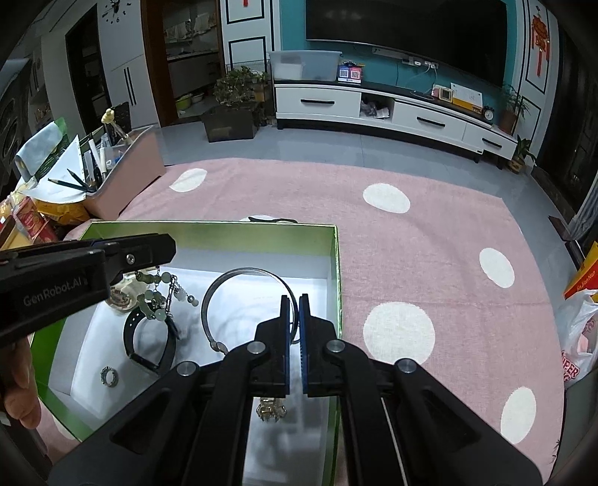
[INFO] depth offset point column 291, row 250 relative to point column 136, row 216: -110 millimeters
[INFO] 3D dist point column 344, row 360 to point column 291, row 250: 130 millimeters
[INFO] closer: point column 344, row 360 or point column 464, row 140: Point column 344, row 360
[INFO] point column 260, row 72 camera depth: 1454 millimeters
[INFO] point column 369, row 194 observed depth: 320 millimeters
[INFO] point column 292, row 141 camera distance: 1448 millimeters
